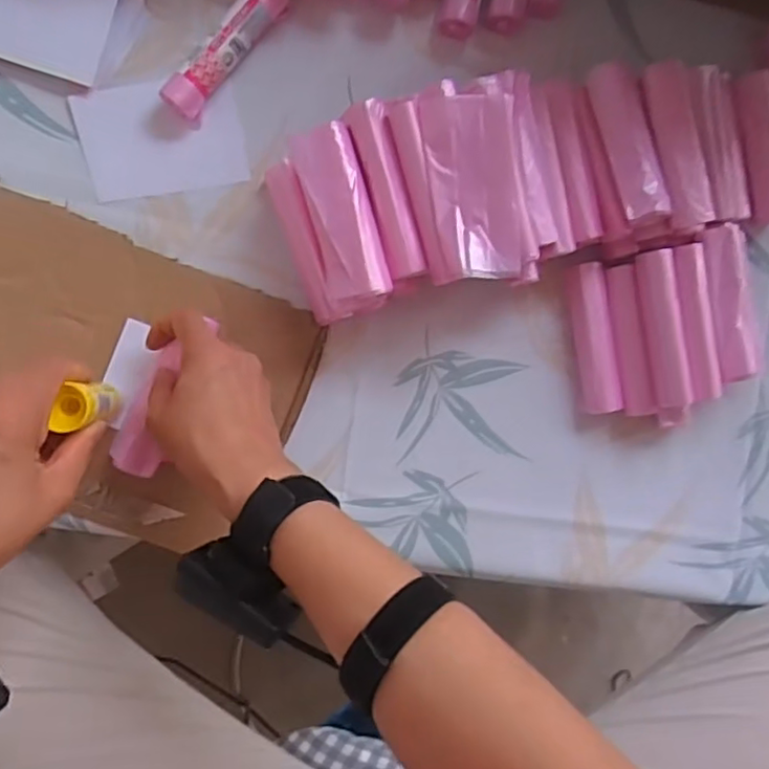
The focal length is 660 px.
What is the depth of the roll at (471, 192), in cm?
45.1
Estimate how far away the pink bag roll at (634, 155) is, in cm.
49.2
